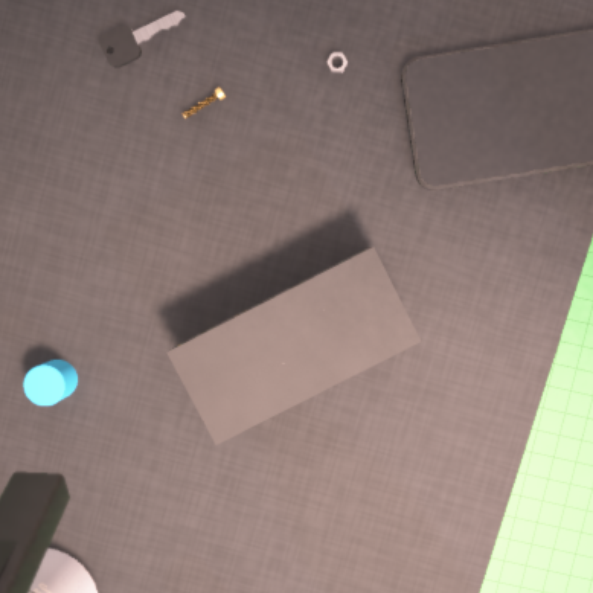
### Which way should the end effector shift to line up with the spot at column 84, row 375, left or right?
Confirmed: left.

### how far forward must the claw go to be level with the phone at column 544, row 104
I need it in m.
The phone at column 544, row 104: 0.282 metres.

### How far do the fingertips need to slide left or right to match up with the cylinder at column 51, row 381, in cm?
Something like 16.0 centimetres to the left.

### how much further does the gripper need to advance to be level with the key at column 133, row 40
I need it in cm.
29.5 centimetres in the pointing direction.

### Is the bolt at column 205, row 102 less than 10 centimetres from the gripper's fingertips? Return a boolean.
false

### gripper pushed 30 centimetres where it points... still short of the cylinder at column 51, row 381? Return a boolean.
false

